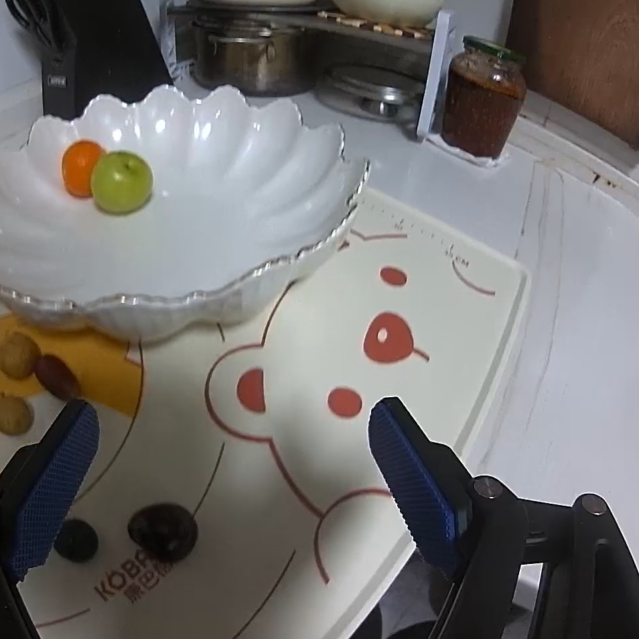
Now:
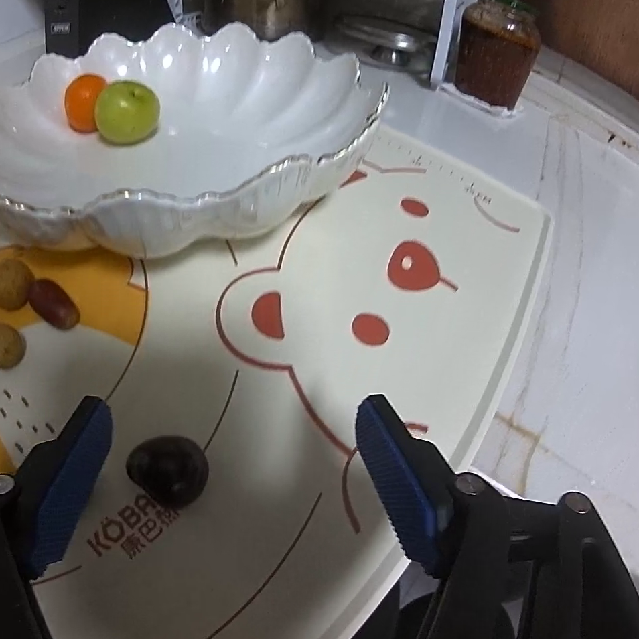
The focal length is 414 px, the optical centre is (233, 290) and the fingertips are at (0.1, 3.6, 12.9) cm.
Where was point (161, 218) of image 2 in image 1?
[154, 316]
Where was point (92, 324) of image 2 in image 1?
[92, 396]
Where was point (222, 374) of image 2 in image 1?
[210, 446]
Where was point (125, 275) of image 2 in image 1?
[122, 351]
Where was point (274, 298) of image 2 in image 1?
[258, 374]
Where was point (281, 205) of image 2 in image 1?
[263, 297]
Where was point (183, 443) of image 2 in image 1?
[176, 509]
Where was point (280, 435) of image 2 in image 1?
[261, 500]
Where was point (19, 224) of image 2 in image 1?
[24, 311]
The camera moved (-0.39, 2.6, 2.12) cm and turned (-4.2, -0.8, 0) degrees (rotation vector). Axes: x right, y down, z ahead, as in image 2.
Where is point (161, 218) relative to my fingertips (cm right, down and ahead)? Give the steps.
Same point in image 1: (154, 316)
Lens distortion: small
Corrected for the turn = (154, 316) rotated by (4.2, 0.8, 0) degrees = (160, 286)
Disparity in y = 286 - 218 = 68 px
Pixels from centre = 286 - 290 = -4 px
Depth = (focal length · move down - pixels from centre · move ahead) / disparity = (414 · 2.6 - (-4) · 2.12) / 68 = (1076.4 - (-8.48)) / 68 = 1084.88 / 68 = 16.0 cm
Right of the camera = (x - centre x) · depth / focal length = (161 - 233) · 16.0 / 414 = -2.8 cm
Down from the camera = (y - centre y) · depth / focal length = (218 - 290) · 16.0 / 414 = -2.8 cm
Offset = (right, down, depth) - fingertips = (-2.8, -2.8, 16.0) - (0.1, 3.6, 12.9) = (-2.9, -6.4, 3.1) cm
Would the fingertips close on that exact spot? no
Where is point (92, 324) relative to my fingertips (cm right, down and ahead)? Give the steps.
Same point in image 1: (92, 396)
Lens distortion: too large to triangulate
Estimated depth ≈ 19.7 cm
Right of the camera ≈ -7.0 cm
Down from the camera ≈ 1.7 cm
Offset = (right, down, depth) - fingertips = (-7.0, 1.7, 19.7) - (0.1, 3.6, 12.9) = (-7.1, -1.9, 6.8) cm
Would the fingertips close on that exact spot? no
